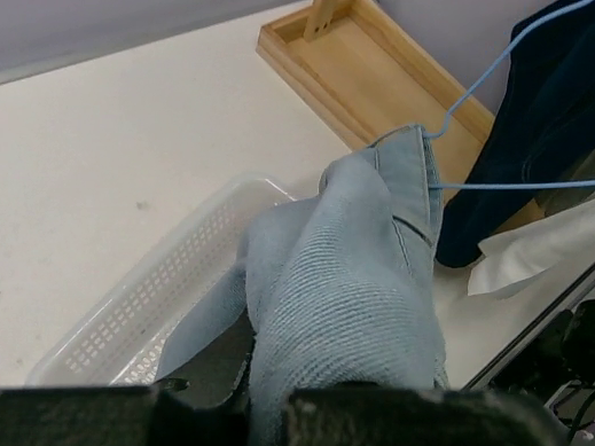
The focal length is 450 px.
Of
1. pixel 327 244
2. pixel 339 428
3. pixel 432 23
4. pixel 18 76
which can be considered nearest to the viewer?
pixel 339 428

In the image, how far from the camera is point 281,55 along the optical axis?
75.0 cm

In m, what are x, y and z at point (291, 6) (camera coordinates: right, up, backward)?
(-0.011, 0.409, -0.873)

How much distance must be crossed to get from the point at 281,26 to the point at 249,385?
30.62 inches

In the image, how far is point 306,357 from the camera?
80mm

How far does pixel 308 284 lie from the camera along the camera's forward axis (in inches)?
3.70

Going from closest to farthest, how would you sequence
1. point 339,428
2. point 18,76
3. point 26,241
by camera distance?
point 339,428 < point 26,241 < point 18,76

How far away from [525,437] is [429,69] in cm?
87.7

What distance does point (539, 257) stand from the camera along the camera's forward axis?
46.0cm

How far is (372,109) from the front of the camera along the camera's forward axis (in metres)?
0.785

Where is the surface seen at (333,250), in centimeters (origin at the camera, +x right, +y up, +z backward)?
(0.8, -0.6, -10.3)

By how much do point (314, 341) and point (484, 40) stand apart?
0.907 meters

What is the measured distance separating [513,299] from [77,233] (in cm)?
63.1

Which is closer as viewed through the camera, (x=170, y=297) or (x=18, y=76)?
(x=170, y=297)

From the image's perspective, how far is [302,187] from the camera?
2.237ft

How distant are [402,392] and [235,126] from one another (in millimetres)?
698

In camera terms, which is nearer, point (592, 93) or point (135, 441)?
point (135, 441)

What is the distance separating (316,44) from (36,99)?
1.535ft

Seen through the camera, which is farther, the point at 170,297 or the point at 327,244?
the point at 170,297

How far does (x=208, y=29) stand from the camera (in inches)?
30.87

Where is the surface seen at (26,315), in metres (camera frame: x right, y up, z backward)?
(-0.309, -0.106, -0.506)

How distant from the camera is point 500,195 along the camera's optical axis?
0.504 metres

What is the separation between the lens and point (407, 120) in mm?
793
